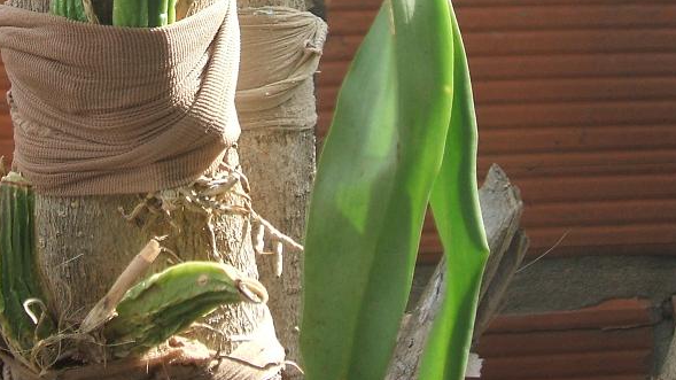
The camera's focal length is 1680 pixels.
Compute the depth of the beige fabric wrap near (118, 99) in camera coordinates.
The depth is 33.7 inches.
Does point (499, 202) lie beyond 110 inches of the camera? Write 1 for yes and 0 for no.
0
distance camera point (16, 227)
I'd say 34.9 inches.
